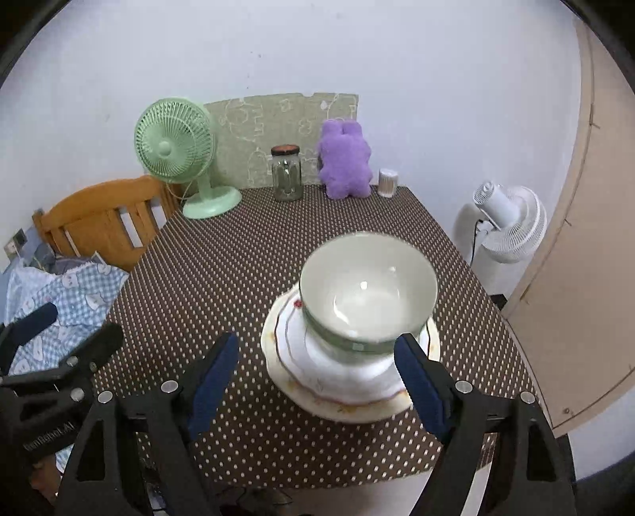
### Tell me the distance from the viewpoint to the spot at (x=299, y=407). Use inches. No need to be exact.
9 in

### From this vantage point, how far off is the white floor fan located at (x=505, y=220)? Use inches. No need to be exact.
24 in

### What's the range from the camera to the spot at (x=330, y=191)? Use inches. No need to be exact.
25 in

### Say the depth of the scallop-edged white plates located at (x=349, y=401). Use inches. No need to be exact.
9 in

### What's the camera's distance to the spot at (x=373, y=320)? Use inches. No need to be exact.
8 in

